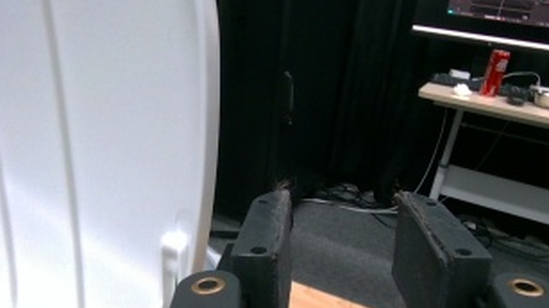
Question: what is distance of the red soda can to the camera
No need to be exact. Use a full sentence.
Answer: The red soda can is at a depth of 1.22 meters.

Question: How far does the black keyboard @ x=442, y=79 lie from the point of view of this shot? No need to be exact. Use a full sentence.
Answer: The range from the camera to the black keyboard @ x=442, y=79 is 1.39 meters.

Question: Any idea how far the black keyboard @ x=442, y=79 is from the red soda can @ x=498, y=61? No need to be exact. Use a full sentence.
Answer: The Euclidean distance from the black keyboard @ x=442, y=79 to the red soda can @ x=498, y=61 measures 0.21 meters.

